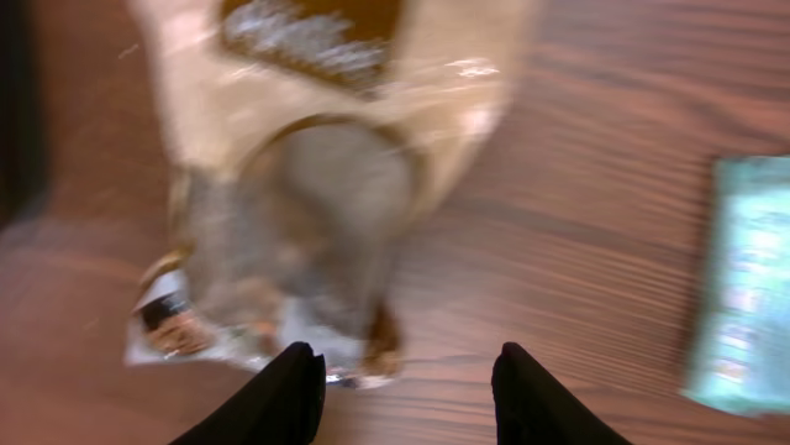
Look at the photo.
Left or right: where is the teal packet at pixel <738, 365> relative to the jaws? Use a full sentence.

Compared with the jaws, the teal packet at pixel <738, 365> is off to the right.

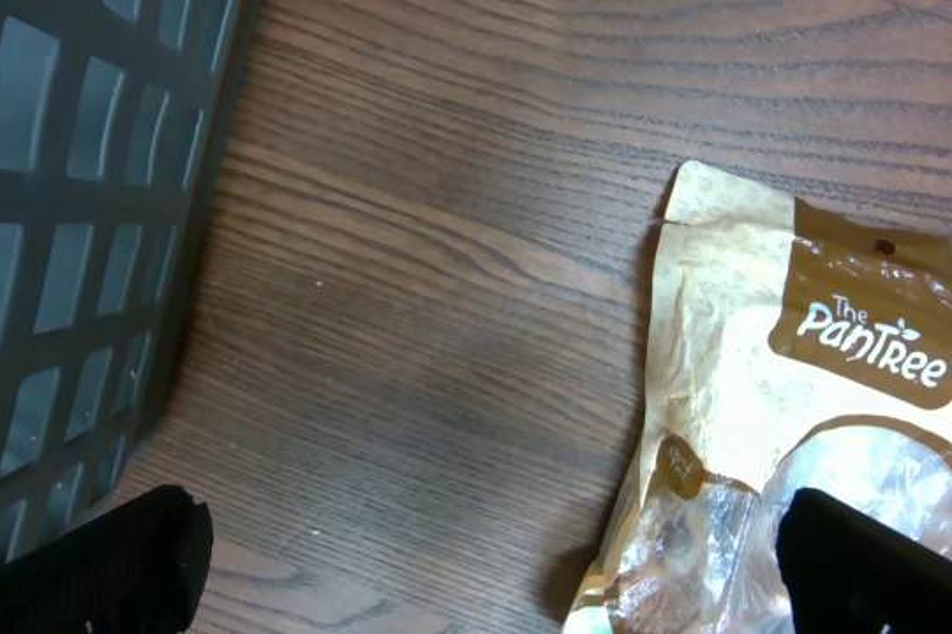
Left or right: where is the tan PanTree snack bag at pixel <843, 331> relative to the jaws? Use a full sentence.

Compared with the jaws, the tan PanTree snack bag at pixel <843, 331> is off to the right.

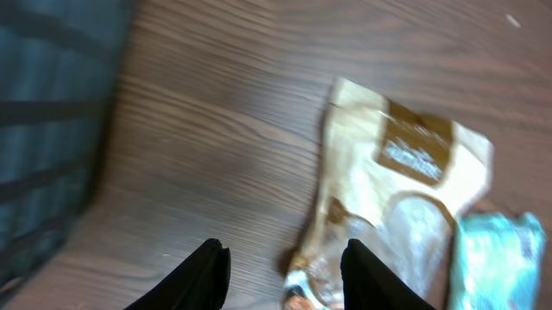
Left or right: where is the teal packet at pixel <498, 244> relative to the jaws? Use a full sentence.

Compared with the jaws, the teal packet at pixel <498, 244> is off to the right.

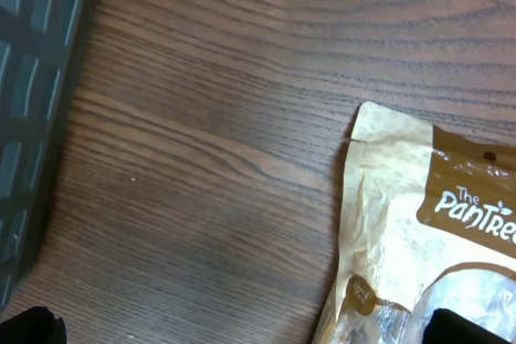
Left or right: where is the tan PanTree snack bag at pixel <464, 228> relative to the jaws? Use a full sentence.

Compared with the jaws, the tan PanTree snack bag at pixel <464, 228> is off to the right.

